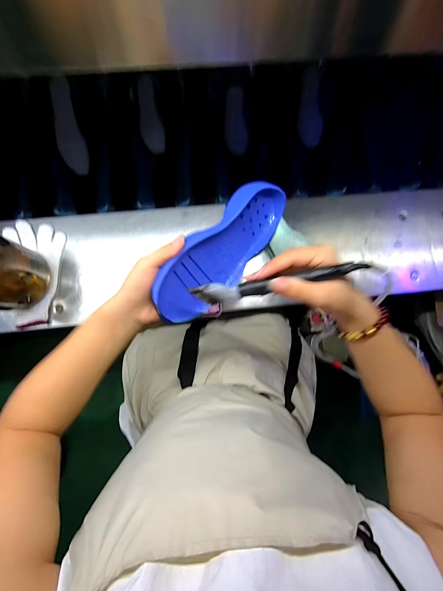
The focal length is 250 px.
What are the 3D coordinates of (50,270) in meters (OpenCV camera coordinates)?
(-0.356, -0.052, 0.531)

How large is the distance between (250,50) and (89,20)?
34.0cm

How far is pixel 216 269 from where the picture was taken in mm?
339

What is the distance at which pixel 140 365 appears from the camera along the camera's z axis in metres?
0.524

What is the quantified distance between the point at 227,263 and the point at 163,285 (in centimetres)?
9.7

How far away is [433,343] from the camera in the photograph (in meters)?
0.739

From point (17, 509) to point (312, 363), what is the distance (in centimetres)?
51.9

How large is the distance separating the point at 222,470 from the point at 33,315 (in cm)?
50.7

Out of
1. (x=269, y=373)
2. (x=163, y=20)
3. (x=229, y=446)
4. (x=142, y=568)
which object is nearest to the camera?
(x=142, y=568)

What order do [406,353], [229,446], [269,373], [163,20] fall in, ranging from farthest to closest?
[163,20], [269,373], [406,353], [229,446]

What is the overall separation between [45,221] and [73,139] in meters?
0.216

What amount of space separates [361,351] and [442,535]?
0.554ft

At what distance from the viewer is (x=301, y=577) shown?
0.479ft

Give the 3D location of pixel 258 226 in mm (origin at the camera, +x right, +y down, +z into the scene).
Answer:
(53, -99, 365)

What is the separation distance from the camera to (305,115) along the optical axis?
0.623 metres

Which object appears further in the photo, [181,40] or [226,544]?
[181,40]

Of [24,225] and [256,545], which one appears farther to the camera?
[24,225]

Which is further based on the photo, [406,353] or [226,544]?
[406,353]

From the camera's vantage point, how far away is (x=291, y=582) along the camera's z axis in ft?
0.466

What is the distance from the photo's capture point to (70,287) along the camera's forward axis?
0.545m

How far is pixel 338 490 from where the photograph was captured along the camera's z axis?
0.707ft

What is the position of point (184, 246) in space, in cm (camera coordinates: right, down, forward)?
(-4.3, -5.7, 29.5)

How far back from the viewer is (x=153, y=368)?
500 mm
